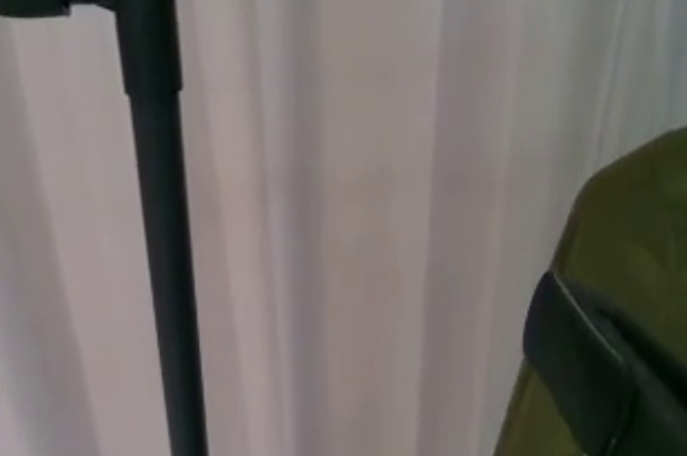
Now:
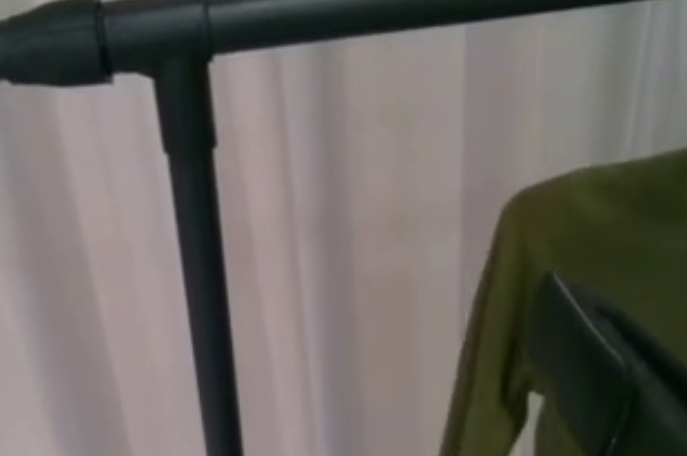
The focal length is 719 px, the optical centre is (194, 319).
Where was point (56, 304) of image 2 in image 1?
[18, 262]
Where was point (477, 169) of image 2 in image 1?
[451, 134]
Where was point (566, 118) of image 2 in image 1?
[542, 84]
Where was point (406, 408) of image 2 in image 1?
[371, 374]
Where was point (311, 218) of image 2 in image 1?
[282, 179]
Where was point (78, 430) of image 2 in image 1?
[40, 391]
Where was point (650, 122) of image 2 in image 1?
[625, 91]
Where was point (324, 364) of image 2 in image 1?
[291, 328]
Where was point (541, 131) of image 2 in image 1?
[517, 97]
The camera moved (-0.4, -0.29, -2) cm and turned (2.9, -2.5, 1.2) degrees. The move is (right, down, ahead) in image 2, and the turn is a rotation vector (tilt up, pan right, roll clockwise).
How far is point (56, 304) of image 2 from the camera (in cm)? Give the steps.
Match in image 1: (18, 262)
Lens distortion: small
Corrected for the turn = (18, 262) rotated by (-2.9, 2.5, -1.2) degrees = (51, 302)
Disparity in x = 51 − 56 = -5 px, too small to triangulate
Depth ≈ 105.2 cm
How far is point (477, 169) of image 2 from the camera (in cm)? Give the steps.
Match in image 1: (451, 134)
Lens distortion: small
Corrected for the turn = (451, 134) rotated by (-2.9, 2.5, -1.2) degrees = (480, 164)
Disparity in y = 164 − 169 = -5 px, too small to triangulate
Depth ≈ 94.3 cm
